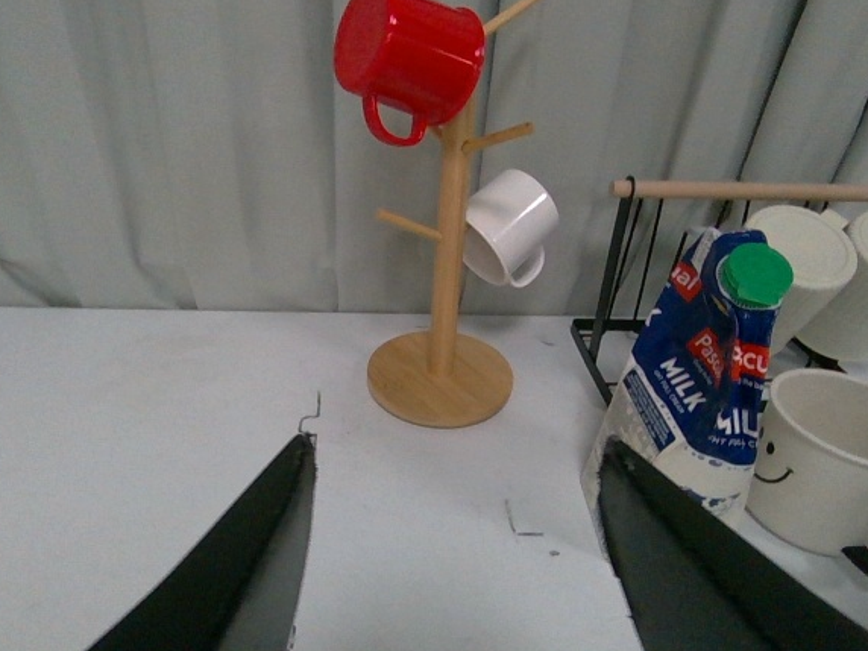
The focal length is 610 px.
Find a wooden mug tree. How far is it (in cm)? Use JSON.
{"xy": [436, 378], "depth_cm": 51.4}
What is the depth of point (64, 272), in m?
0.588
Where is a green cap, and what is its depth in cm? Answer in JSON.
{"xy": [756, 273], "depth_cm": 28.4}
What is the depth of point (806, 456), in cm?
35.7
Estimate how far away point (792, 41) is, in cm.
46.9
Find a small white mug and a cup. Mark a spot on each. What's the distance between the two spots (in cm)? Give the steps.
Small white mug: at (812, 486), depth ≈ 36.2 cm
Cup: at (408, 52), depth ≈ 34.4 cm
Gap across the image ≈ 35.2 cm
Depth gap = 36.2 − 34.4 = 1.8 cm
Distance = √(gap across the image² + depth gap²) = √(35.2² + 1.8²) = 35.2 cm
